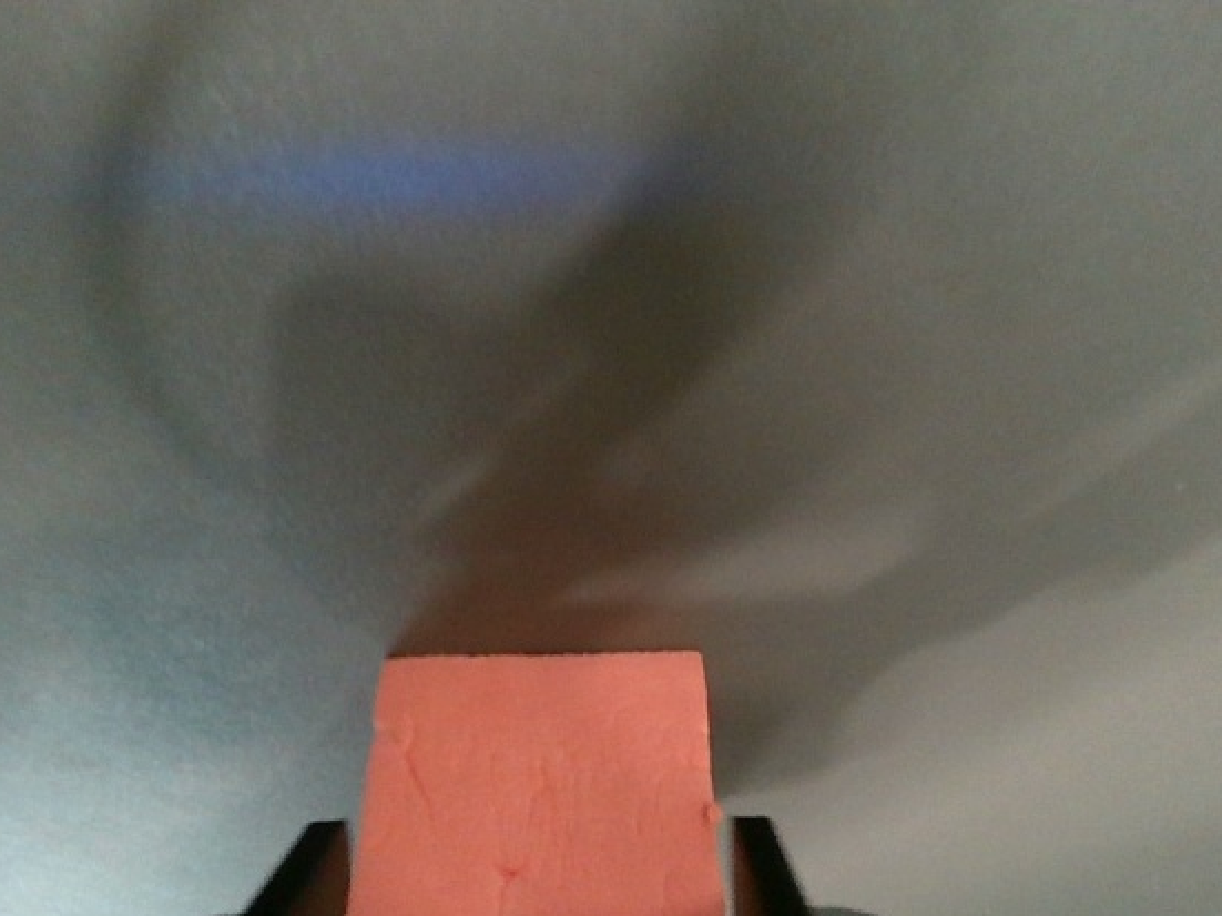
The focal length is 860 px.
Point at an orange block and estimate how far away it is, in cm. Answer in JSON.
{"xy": [535, 910], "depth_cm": 13.1}
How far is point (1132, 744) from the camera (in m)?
0.181
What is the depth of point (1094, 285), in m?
0.112
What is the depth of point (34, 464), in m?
0.132
